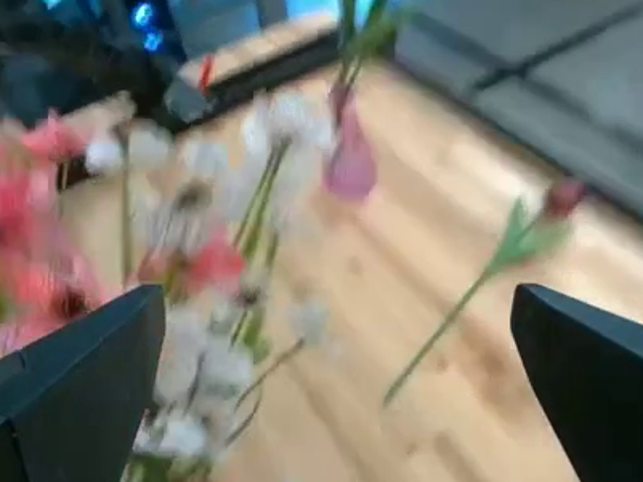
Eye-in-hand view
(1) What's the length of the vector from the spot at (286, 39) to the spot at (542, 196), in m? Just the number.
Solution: 0.542
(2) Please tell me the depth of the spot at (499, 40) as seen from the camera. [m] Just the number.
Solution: 2.361
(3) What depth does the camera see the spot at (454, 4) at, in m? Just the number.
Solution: 2.619
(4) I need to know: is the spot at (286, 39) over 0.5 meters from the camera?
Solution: yes
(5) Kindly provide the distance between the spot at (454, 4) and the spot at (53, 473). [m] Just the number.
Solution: 2.922
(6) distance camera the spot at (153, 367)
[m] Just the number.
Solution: 0.098
